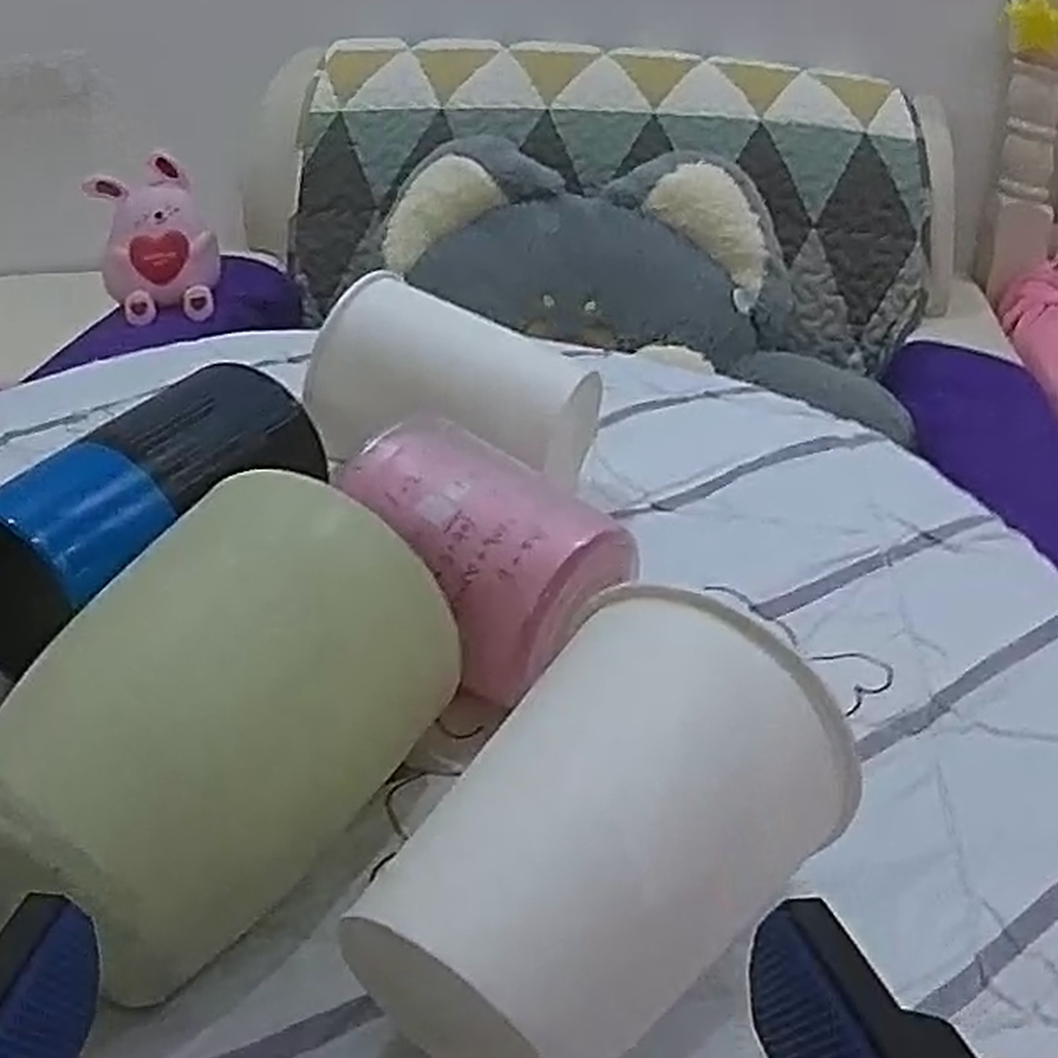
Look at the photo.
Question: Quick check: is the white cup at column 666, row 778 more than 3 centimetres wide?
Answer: Yes

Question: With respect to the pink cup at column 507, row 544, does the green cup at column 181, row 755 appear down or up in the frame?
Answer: Down

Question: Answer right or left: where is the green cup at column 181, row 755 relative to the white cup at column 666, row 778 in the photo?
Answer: Left

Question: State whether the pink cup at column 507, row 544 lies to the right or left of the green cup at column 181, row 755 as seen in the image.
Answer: Right

